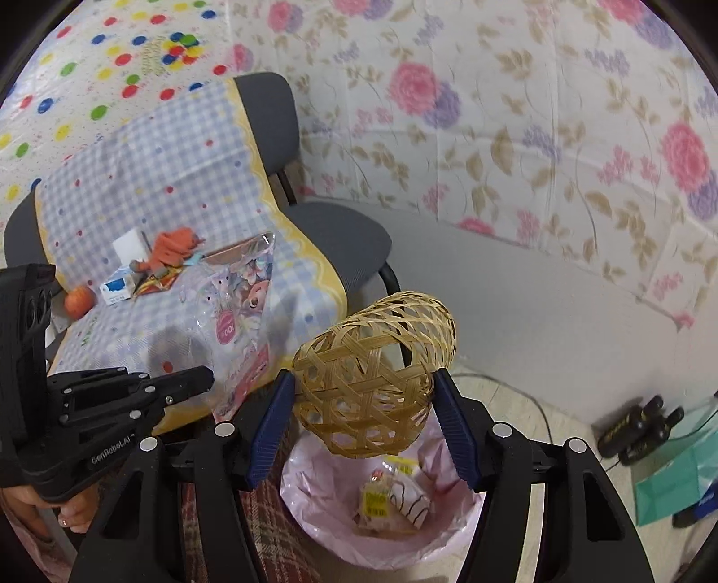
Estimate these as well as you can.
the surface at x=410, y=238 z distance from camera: 61.5 centimeters.
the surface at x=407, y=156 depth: 48.9 centimeters.
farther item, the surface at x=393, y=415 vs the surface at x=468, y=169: The surface at x=468, y=169.
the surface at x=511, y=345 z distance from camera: 58.2 centimeters.
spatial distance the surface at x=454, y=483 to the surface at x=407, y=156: 59.8 centimeters.
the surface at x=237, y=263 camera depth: 38.6 centimeters.
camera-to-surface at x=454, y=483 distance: 35.8 centimeters.
